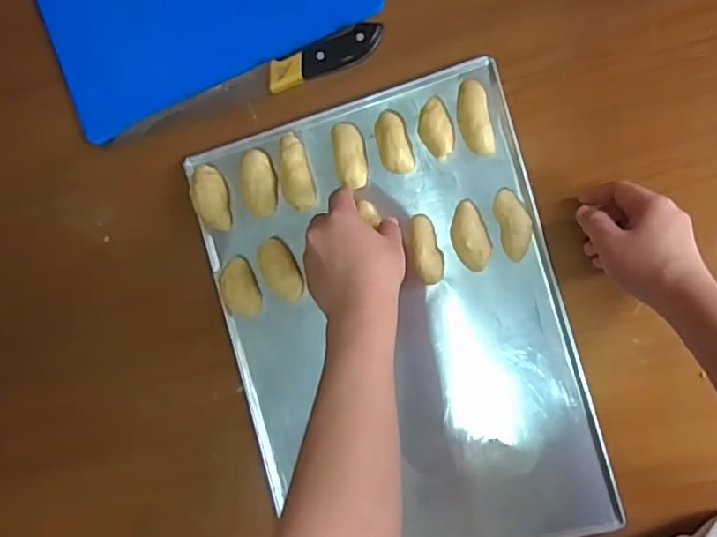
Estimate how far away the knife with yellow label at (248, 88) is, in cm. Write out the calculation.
Endpoints: (115, 142), (383, 29)
True size: about 28.8 cm
Apparent size = sqrt((383 - 115)^2 + (142 - 29)^2) = 291 px
Focal length: about 590 px
Distance from the camera = focal length * true size / apparent size = 590 * 28.8 / 291 = 58.4 cm
